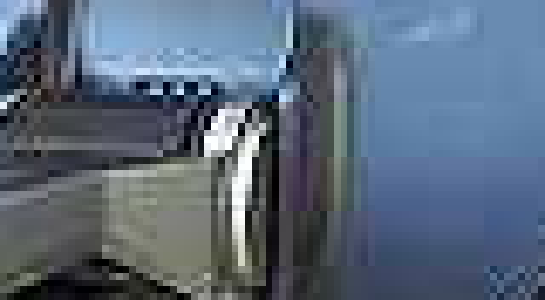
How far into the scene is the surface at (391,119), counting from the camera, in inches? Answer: About 15.2 in.
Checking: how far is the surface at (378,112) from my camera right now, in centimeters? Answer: 38.8 cm.
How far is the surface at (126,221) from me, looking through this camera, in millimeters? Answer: 266 mm, roughly.
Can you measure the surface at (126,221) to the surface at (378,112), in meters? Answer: Close to 0.186 m.
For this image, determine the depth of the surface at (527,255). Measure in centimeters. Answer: Somewhere near 36.2 cm.
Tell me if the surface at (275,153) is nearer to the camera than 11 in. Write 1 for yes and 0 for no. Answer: 0
